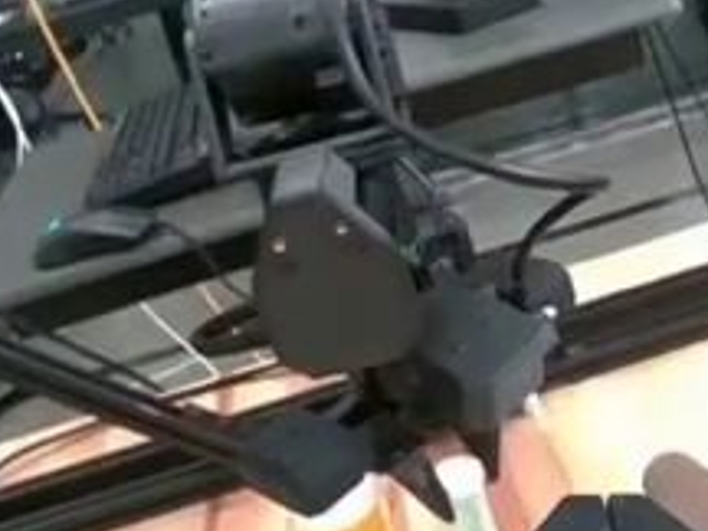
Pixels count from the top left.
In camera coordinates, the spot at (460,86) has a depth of 1.025 m.
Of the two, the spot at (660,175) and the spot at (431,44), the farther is the spot at (660,175).
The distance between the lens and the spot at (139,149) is 1.249 m.
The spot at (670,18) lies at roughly 1.027 m from the camera.
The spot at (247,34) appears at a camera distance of 0.419 m.
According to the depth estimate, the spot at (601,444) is 0.632 m from the camera.
